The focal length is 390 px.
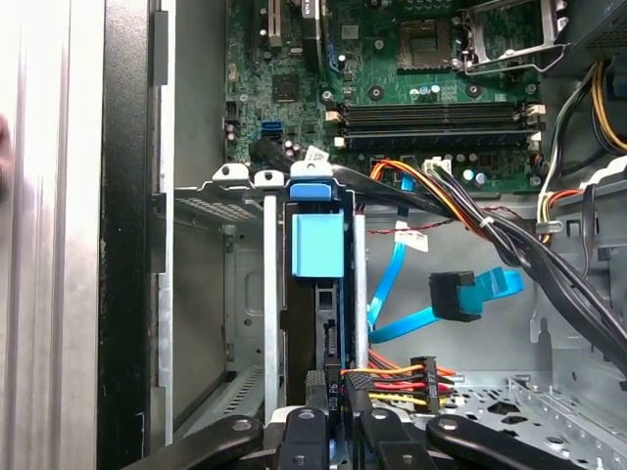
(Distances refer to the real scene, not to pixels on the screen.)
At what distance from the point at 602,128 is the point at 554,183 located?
0.150 feet

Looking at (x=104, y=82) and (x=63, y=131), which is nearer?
(x=104, y=82)

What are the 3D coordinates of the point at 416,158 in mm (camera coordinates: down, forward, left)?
(-61, 293, -80)

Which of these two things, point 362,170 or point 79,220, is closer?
point 362,170

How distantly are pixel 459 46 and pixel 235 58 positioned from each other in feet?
0.581

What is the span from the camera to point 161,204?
0.153m

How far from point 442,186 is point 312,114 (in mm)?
119

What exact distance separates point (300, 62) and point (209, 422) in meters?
0.264

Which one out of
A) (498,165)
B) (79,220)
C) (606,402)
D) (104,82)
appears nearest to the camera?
(104,82)

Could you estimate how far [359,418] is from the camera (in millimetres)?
114

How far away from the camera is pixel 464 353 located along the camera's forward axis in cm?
30.5

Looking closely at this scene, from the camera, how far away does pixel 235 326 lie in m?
0.313

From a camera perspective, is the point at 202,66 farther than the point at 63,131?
No

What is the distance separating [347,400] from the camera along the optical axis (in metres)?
0.137

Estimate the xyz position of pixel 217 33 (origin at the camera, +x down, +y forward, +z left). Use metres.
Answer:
(-0.157, 0.294, 0.071)

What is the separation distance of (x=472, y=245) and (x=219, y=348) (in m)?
0.212

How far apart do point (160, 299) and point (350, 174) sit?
0.428 ft

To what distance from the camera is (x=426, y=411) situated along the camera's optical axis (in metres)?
0.164

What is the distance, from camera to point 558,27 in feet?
0.887

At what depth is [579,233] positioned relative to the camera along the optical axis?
0.242 meters

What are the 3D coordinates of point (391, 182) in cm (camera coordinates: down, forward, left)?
(-4.0, 27.5, -5.7)

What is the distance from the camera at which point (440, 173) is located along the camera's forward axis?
10.34 inches

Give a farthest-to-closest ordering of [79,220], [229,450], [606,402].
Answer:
1. [79,220]
2. [606,402]
3. [229,450]
